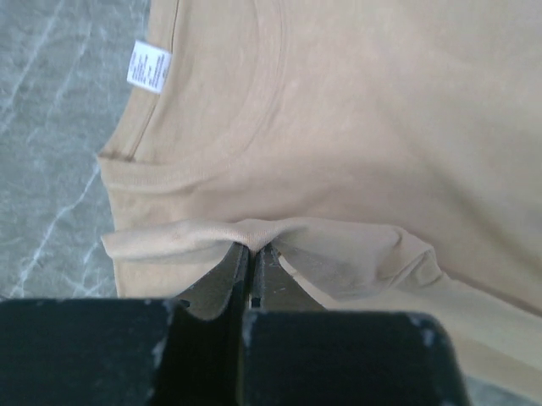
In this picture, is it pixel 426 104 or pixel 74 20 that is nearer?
pixel 426 104

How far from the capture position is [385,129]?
223mm

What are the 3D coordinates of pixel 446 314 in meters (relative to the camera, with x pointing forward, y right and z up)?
(0.229, 0.123, -0.076)

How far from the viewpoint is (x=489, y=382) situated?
230 mm

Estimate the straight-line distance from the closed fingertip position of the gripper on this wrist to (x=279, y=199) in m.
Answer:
0.103

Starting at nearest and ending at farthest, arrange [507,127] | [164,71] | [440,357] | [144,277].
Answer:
1. [440,357]
2. [507,127]
3. [164,71]
4. [144,277]

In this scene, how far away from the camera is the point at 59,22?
0.264m

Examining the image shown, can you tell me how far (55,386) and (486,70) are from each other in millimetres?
253

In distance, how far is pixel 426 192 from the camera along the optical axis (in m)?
0.224

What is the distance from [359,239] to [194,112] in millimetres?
153

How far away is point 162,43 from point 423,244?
23.7cm

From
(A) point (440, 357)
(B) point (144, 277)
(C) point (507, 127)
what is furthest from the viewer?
(B) point (144, 277)

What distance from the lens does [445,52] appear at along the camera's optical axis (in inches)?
8.13

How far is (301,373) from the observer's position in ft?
0.098

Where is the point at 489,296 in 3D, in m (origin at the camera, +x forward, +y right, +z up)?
(0.221, 0.148, -0.062)

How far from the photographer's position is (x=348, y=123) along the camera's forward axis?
228 mm

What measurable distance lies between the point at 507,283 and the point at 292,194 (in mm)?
159

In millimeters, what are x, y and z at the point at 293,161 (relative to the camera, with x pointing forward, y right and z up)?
(241, 17, 32)

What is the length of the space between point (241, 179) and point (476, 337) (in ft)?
0.655

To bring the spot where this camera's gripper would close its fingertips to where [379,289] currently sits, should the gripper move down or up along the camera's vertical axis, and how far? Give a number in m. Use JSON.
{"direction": "down", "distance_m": 0.040}

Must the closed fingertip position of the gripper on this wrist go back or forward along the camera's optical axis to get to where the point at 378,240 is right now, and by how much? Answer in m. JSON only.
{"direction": "forward", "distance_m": 0.062}

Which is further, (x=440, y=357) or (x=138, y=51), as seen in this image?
(x=138, y=51)

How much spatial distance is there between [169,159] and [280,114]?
96 mm

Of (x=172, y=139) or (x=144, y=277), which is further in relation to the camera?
(x=144, y=277)

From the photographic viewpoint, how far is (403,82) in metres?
0.215

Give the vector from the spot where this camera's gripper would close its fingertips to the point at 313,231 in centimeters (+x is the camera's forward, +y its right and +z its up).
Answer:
(2.2, 2.9, 0.4)

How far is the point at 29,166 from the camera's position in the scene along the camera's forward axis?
29.8 centimetres
